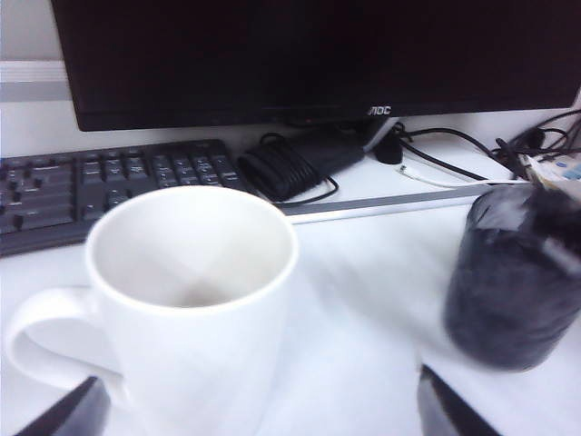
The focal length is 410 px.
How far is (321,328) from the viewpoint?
0.297 meters

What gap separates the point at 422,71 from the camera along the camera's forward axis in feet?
1.317

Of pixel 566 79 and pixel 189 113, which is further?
pixel 566 79

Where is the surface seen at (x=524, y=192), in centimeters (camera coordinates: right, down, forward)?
(14.2, -1.7, 26.1)

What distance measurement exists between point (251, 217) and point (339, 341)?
0.452 feet

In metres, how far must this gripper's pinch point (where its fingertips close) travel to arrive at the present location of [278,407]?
0.168

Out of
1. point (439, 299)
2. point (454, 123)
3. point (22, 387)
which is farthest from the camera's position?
point (454, 123)

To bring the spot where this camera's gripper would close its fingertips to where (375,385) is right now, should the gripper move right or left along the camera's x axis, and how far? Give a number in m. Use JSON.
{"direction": "right", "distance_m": 0.058}

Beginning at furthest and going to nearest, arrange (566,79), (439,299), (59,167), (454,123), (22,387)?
(454,123), (566,79), (59,167), (439,299), (22,387)

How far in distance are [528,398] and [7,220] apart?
39.2cm

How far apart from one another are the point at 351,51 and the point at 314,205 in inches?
5.79

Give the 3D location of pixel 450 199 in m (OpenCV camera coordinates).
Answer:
(0.169, -0.022, 0.456)

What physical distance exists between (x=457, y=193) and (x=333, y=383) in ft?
0.955

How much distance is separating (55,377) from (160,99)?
0.226 m

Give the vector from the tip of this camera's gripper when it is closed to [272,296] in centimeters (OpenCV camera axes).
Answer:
(-0.1, -0.8, 6.4)

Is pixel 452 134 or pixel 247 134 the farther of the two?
pixel 452 134

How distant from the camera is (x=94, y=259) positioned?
166mm

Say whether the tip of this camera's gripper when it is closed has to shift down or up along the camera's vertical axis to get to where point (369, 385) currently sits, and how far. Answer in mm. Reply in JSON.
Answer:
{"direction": "down", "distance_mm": 68}

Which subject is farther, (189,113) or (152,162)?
(152,162)

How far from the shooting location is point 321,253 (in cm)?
36.6

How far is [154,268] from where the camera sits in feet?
0.641

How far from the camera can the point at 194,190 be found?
0.628ft

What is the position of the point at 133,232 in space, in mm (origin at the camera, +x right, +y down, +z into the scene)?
(-72, 6, 181)

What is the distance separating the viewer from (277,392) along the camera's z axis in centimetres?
25.3

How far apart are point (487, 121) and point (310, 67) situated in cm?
37.9

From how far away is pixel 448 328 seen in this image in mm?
280

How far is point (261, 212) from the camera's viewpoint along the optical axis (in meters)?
0.193
